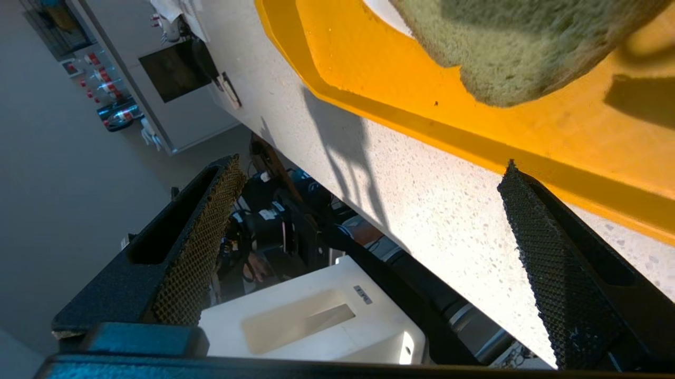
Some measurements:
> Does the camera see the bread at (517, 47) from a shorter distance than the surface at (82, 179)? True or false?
True
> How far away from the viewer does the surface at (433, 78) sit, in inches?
8.2
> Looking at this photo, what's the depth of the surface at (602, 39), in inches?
3.7
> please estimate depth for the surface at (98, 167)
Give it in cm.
201.1
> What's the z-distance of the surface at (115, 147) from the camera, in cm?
200.4
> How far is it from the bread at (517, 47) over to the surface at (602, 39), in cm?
2.4
